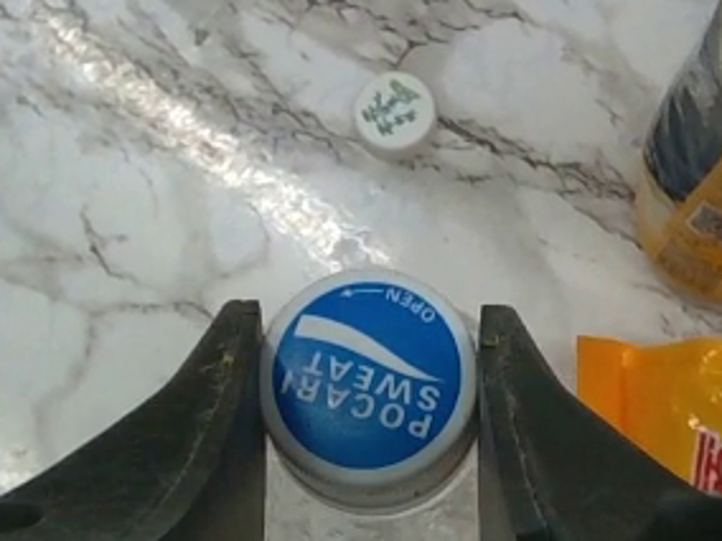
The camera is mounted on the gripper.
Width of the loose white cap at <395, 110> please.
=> 30 millimetres wide.
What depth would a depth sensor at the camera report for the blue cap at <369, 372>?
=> The blue cap at <369, 372> sits about 125 millimetres away.
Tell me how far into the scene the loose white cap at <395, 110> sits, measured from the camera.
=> Its depth is about 350 millimetres.
